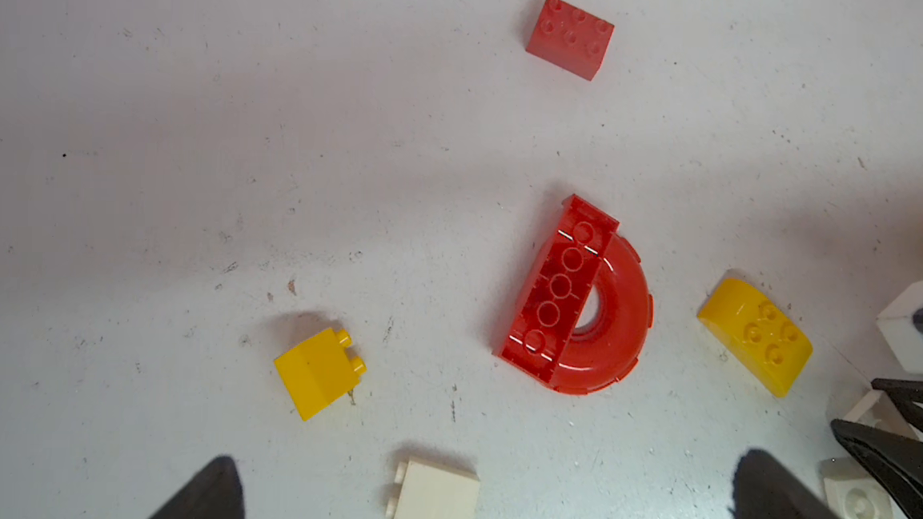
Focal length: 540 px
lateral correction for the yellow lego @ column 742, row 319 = right
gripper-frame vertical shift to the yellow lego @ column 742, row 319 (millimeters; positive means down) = 117
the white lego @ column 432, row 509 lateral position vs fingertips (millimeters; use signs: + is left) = 24
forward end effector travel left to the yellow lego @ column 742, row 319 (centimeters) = 18.3
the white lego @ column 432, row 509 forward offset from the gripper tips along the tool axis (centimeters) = 10.8
